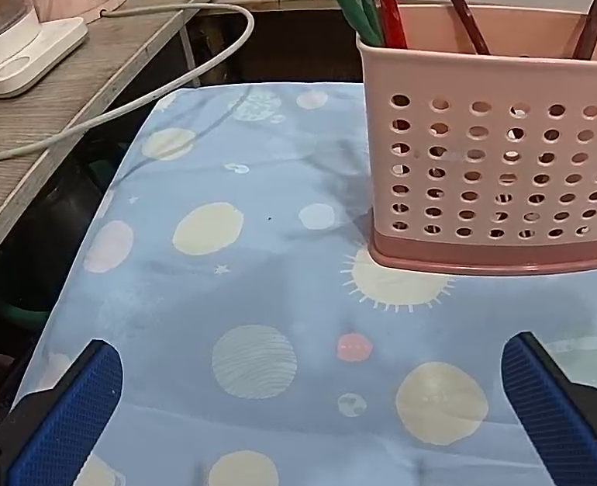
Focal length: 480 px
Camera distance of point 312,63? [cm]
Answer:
71.9 centimetres.
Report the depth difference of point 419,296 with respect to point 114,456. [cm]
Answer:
4.7 centimetres.
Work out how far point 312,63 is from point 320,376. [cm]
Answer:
58.6 centimetres.
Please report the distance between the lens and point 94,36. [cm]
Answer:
48.0 centimetres.
